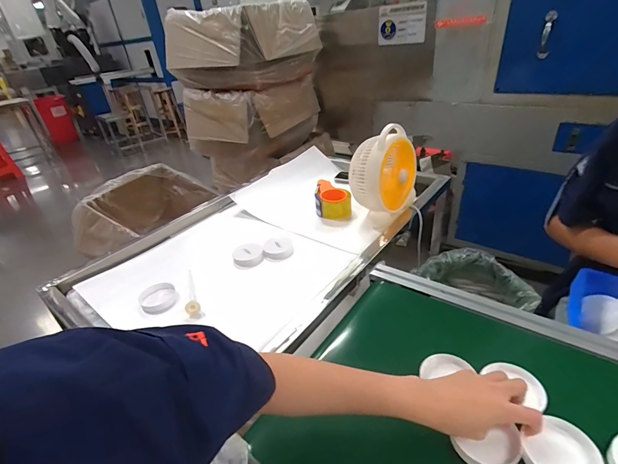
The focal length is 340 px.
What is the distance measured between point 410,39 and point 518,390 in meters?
1.60

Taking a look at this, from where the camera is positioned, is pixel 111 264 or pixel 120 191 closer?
pixel 111 264

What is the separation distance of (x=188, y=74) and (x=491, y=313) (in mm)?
1697

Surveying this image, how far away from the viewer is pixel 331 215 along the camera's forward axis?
993 mm

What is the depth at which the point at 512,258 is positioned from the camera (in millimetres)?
1761

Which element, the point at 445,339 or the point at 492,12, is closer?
the point at 445,339

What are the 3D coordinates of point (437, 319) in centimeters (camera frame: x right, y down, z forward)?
(24.7, 16.8, 64.7)

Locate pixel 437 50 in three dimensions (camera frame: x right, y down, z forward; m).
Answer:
(0.563, -0.797, 1.484)

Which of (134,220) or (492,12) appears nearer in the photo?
(492,12)

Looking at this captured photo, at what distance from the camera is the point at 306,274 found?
853 mm

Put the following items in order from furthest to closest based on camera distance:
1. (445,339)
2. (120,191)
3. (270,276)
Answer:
(120,191)
(270,276)
(445,339)

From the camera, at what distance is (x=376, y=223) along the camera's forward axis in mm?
921

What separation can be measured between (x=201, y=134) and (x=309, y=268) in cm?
122.4

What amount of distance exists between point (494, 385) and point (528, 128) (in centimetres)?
141.1

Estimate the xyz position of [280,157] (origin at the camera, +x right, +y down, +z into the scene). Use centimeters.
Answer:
(-14.9, -38.7, 175.8)

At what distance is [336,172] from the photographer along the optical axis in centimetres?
126.1

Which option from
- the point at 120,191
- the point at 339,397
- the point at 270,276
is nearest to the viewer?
the point at 339,397

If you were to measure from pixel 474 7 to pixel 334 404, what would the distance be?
159.5 centimetres

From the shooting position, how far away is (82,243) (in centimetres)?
139.5

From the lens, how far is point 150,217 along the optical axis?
5.832 ft

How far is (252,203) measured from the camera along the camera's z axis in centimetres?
115.5

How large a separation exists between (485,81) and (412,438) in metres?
1.42

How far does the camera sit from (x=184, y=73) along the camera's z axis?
1.69 metres
